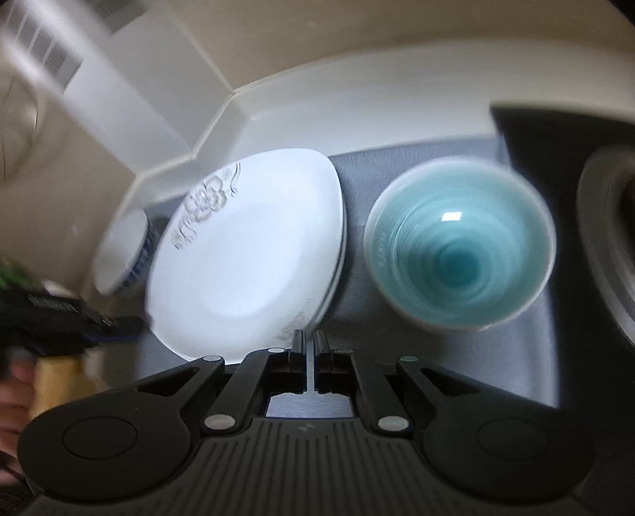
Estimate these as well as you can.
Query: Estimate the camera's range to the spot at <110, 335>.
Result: Maybe 21.6 centimeters.
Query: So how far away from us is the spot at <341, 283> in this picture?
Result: It's about 23.0 centimeters away.
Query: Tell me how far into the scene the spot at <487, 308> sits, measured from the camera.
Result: I'd say 16.1 centimeters.
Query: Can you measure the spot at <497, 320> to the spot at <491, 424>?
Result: It's about 9.6 centimeters.
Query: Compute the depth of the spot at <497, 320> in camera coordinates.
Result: Roughly 12.7 centimeters.
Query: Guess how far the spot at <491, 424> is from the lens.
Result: Close to 4.9 centimeters.
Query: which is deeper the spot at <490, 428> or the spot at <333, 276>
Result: I think the spot at <333, 276>.
